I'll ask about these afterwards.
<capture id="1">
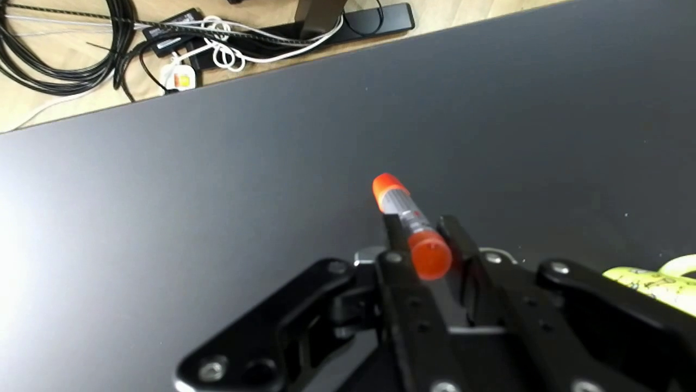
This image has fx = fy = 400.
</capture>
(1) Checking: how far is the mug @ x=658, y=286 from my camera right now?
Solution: Maybe 334 mm.
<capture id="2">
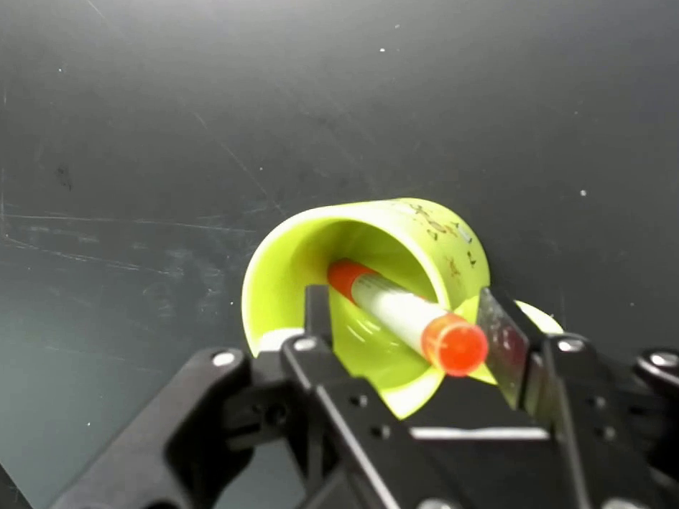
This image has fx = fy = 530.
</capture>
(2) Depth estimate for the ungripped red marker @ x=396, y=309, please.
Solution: Roughly 185 mm.
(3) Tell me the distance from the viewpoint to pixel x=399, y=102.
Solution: It's 278 mm away.
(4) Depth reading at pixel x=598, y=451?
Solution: I'd estimate 84 mm.
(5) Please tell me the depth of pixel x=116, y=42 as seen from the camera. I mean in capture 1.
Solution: Roughly 926 mm from the viewpoint.
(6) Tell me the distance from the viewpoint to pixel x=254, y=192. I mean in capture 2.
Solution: 320 mm.
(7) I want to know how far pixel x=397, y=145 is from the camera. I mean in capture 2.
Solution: Looks like 281 mm.
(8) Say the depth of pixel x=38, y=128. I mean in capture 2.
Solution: Around 387 mm.
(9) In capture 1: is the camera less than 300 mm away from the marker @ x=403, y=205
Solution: Yes.
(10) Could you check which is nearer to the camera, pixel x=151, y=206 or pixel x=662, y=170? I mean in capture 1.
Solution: The closer one is pixel x=151, y=206.
